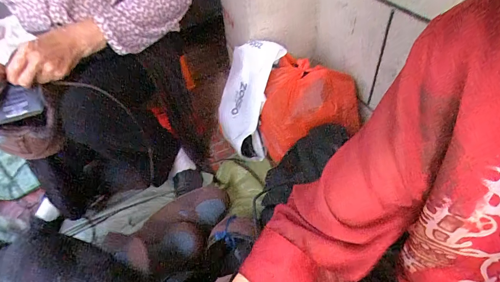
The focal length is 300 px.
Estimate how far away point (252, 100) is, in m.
0.875
